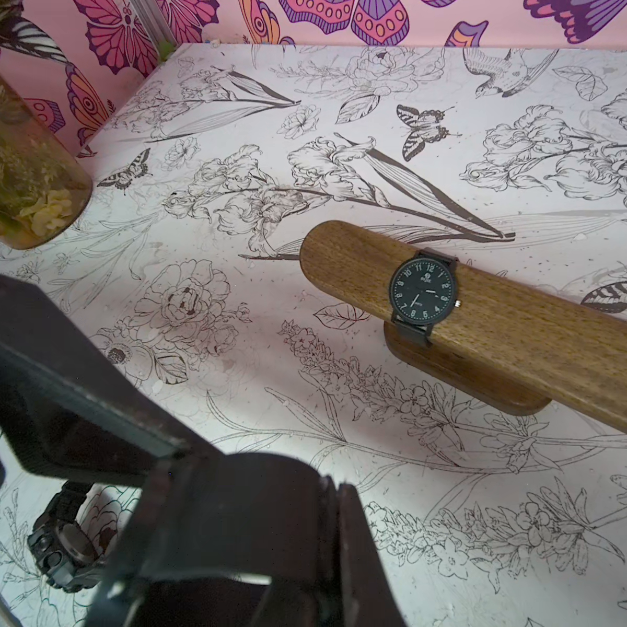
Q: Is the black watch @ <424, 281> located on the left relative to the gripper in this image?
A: No
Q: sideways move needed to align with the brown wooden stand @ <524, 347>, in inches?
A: Close to 4.2 inches to the right.
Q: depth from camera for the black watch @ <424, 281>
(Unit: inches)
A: 8.5 inches from the camera.
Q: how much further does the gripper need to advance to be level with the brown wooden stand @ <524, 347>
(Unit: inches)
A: 4.0 inches more.
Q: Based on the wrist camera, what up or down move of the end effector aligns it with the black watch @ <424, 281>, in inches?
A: Jog 0.2 inches up.
